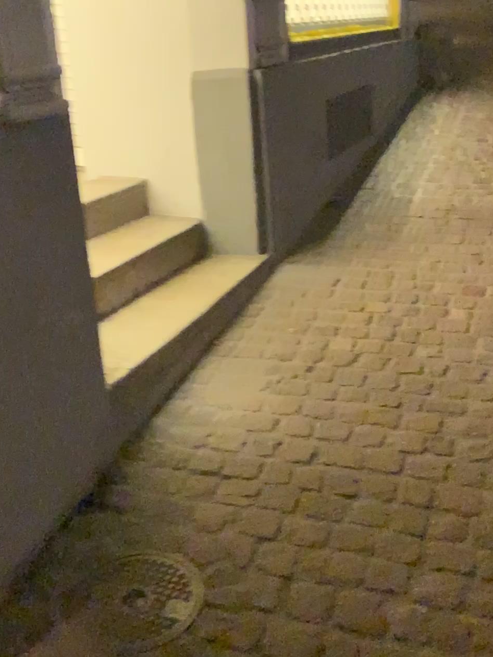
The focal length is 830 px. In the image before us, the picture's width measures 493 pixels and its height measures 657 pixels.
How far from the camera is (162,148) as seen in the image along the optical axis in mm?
3538

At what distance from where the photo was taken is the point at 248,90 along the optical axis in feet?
10.7

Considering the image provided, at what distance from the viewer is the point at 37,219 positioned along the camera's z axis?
1.85 meters

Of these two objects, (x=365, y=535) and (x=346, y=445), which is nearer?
(x=365, y=535)

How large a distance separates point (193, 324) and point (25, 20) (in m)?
1.28

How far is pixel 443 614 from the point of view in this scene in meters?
1.71

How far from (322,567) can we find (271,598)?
15 cm

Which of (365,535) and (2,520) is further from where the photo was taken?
(365,535)

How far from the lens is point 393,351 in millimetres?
2741

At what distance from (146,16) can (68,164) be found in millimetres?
1673

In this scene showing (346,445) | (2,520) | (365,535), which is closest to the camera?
(2,520)

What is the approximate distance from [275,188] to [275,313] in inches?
26.2

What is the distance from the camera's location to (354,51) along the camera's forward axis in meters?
4.47

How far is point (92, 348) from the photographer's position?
2.12 meters

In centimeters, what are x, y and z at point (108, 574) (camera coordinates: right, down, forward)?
(-31, 55, 186)

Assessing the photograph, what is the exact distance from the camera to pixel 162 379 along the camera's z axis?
255 centimetres

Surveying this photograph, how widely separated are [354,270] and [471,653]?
1.97m

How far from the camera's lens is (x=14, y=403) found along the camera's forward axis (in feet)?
5.93

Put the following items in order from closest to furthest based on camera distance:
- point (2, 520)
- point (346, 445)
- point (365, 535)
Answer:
point (2, 520)
point (365, 535)
point (346, 445)

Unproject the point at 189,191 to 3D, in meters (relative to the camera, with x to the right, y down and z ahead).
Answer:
(-0.24, -0.58, 3.50)

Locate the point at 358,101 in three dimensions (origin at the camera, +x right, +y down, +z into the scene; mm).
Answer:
(624, -1269, 4627)

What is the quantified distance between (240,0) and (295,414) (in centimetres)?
169
